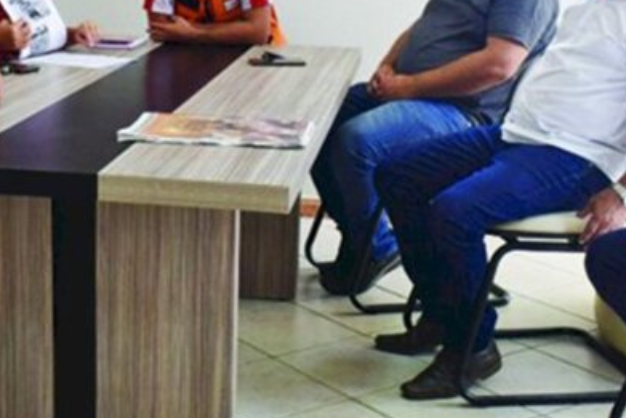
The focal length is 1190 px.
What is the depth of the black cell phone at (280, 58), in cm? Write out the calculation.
Opposite edges: (248, 58), (306, 61)
Actual span across the line of sight ~ 16.9 cm
Span in pixels = sqrt((306 - 248)**2 + (61 - 58)**2) = 58 px
Distance from the camera = focal length * actual span / span in pixels = 1190 * 16.9 / 58 = 346.7 cm
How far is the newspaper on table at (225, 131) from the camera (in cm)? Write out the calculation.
Opposite edges: (123, 128), (309, 138)
Actual span across the line of sight ~ 37.7 cm
Span in pixels = sqrt((309 - 123)**2 + (138 - 128)**2) = 186 px
Distance from the camera = focal length * actual span / span in pixels = 1190 * 37.7 / 186 = 241.2 cm
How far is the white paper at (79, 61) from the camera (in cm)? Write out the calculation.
Opposite edges: (28, 60), (127, 61)
Actual span across the line of sight ~ 27.9 cm
Span in pixels = sqrt((127 - 28)**2 + (61 - 60)**2) = 99 px
Distance from the camera = focal length * actual span / span in pixels = 1190 * 27.9 / 99 = 335.4 cm
